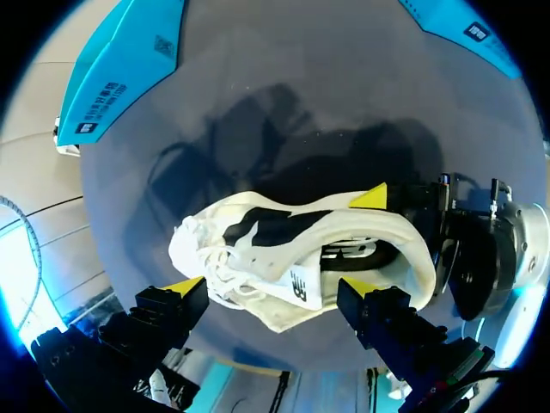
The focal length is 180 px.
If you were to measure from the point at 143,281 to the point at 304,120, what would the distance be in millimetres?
490

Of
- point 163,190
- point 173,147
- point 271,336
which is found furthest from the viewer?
point 271,336

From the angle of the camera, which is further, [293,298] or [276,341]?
[276,341]

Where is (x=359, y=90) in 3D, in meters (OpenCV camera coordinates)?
(0.098, -0.137, 0.158)

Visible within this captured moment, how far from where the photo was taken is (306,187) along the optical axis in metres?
0.202

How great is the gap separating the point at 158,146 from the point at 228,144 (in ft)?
0.441

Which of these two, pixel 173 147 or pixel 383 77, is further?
pixel 173 147

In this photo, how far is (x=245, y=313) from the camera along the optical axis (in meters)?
0.275

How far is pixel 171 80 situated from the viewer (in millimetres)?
205

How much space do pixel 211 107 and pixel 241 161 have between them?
0.088 meters

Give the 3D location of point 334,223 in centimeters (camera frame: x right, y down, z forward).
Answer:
(4.4, 0.9, 12.7)

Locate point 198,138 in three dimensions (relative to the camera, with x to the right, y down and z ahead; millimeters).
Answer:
(-103, -99, 219)

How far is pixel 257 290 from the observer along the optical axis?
0.146 meters

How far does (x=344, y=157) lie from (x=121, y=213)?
0.448m

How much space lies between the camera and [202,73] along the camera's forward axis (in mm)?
193

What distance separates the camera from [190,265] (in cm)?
18.3

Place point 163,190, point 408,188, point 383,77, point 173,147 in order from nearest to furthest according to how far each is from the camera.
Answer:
point 408,188
point 383,77
point 173,147
point 163,190

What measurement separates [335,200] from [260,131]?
0.377ft

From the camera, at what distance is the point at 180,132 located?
22.4 cm

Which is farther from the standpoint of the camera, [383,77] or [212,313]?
[212,313]

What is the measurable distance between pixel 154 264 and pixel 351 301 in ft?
1.234

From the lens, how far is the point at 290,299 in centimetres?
12.8

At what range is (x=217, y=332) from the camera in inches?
12.33
